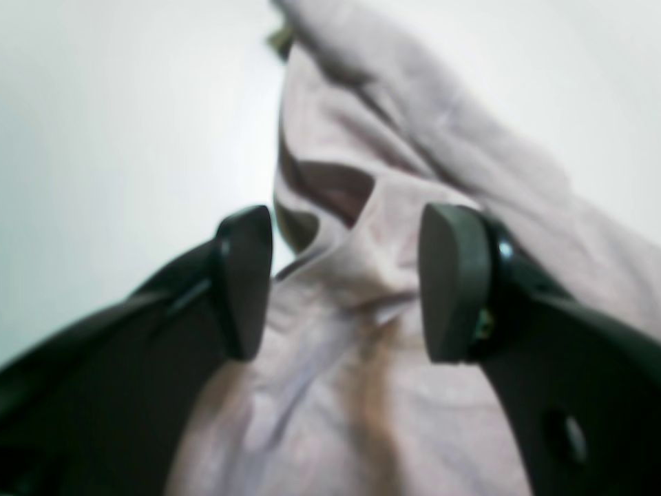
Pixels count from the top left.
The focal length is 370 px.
Prompt: Which of these is closer to the viewer: point (456, 88) or point (370, 360)?
Response: Point (370, 360)

Prompt: From the camera, how far is point (436, 171) in centimetres?
Response: 19.0 cm

Prompt: Next, the distance between point (3, 29) and point (436, 171). Measure in centimetres.
Response: 21.1 cm

